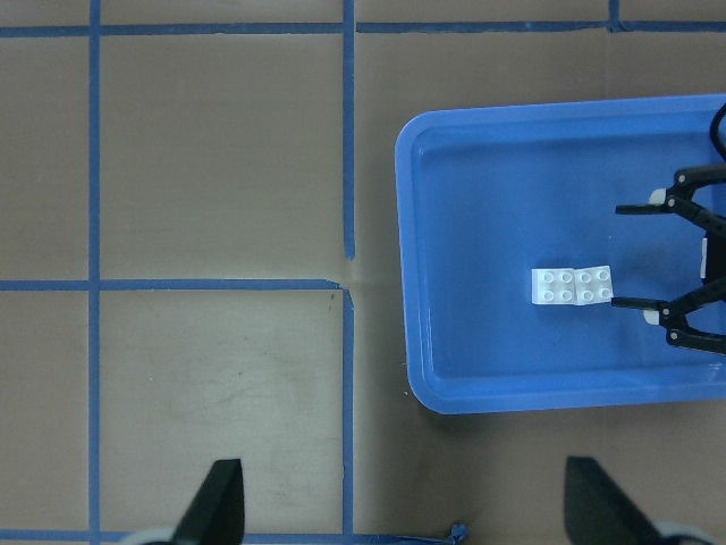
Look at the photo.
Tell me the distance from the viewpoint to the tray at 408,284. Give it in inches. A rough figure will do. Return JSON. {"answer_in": 18}
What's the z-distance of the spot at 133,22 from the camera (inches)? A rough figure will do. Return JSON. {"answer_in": 19}
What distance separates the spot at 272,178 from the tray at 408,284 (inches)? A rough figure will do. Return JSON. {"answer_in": 6}
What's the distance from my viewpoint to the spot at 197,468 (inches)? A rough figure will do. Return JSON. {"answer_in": 19}
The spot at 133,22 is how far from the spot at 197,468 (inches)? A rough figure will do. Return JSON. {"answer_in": 17}
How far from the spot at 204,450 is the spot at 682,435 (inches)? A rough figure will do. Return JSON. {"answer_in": 18}
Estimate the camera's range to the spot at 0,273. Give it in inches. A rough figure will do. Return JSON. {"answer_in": 20}
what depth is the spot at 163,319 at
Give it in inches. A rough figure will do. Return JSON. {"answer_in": 19}
